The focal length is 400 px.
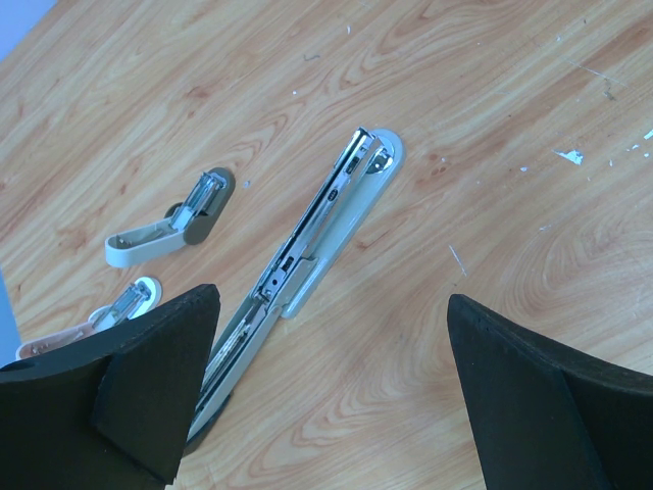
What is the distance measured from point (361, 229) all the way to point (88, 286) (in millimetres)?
269

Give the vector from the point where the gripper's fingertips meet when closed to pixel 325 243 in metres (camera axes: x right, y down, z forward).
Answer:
(-0.004, -0.022, 0.134)

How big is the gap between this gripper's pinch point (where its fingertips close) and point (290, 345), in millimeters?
155

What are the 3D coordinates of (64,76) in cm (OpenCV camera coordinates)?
(-29.1, -18.7, 42.7)

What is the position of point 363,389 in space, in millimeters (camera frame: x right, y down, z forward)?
(21, 95, 269)

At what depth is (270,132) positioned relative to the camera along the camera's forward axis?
325 mm

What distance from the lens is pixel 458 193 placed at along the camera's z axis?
266mm

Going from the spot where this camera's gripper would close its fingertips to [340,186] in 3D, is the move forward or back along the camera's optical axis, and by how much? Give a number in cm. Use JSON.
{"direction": "forward", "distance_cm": 11.6}

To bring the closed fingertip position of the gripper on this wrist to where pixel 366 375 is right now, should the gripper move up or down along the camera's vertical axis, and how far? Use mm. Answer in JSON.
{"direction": "down", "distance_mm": 67}

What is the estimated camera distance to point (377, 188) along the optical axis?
0.919 ft

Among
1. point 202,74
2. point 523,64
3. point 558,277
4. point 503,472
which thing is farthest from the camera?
point 202,74

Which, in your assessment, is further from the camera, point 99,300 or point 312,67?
point 99,300

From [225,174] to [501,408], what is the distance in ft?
0.93

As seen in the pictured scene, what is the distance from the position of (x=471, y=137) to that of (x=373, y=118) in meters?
0.07

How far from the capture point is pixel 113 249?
271 mm

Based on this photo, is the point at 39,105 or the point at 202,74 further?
the point at 39,105

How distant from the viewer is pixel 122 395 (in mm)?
85

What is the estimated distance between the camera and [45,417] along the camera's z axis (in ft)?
0.20

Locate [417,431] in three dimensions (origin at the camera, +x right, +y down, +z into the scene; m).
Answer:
(0.054, 0.116, 0.253)

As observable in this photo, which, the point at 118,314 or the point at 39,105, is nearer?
the point at 118,314

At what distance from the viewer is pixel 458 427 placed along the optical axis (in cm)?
24.5

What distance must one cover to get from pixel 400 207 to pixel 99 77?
35.0 centimetres

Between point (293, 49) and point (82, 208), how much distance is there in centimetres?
25.5

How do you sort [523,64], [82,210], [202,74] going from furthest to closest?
[82,210] → [202,74] → [523,64]

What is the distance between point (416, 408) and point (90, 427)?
218 millimetres

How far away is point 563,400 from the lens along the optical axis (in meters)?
0.07

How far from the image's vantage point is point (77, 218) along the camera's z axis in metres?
0.39
